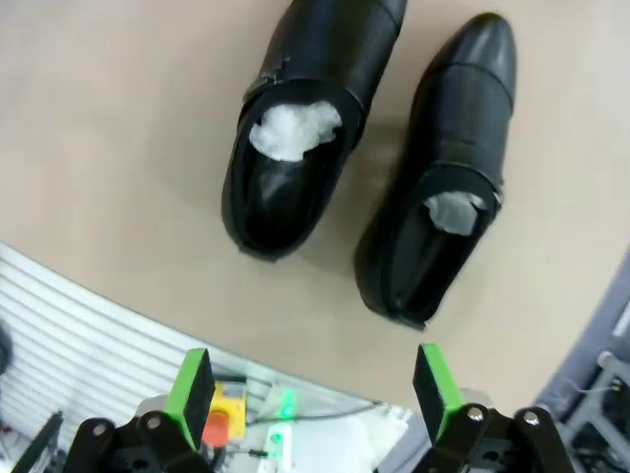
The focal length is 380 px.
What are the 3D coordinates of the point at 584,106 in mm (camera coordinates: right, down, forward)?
(285, -139, 316)

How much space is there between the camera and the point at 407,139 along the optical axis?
290 mm

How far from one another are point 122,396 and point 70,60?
504 millimetres

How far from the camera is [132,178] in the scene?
31.0 cm

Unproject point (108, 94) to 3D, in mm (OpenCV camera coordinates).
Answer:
(-181, -127, 286)

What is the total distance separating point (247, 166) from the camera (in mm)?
247

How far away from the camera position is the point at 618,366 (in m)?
1.432

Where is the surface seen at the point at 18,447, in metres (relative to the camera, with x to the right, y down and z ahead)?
(-0.636, 0.448, 0.542)

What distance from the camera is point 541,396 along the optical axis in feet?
5.133

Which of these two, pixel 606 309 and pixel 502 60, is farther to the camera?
pixel 606 309

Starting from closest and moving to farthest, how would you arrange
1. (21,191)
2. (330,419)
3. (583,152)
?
(21,191) < (583,152) < (330,419)

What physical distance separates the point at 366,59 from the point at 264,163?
0.100m

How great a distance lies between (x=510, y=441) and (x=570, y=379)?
6.765 feet

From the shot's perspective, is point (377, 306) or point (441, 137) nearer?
point (441, 137)

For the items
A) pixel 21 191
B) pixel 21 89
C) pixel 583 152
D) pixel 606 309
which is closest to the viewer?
pixel 21 89

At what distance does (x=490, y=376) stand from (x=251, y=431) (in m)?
0.370

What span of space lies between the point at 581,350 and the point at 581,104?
1733 millimetres

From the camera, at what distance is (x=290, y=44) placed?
0.235 metres

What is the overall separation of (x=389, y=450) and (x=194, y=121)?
0.581m

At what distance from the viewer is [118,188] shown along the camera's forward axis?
1.023 feet

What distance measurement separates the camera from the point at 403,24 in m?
0.288

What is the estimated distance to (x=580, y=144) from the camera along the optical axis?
0.328m

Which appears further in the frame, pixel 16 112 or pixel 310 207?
pixel 16 112
